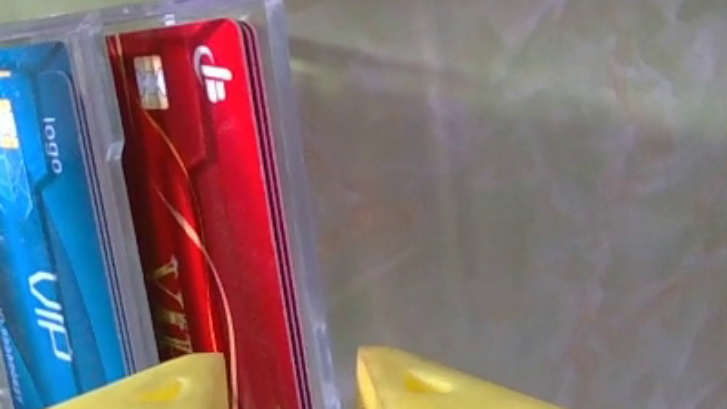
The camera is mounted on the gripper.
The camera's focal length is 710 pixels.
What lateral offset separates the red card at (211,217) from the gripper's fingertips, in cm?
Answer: 1.5 centimeters left
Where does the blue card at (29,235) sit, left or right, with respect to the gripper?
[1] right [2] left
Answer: 2
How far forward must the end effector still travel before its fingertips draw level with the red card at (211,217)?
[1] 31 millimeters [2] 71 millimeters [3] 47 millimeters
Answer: 3
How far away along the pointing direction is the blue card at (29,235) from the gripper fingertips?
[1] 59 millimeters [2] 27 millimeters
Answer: 1
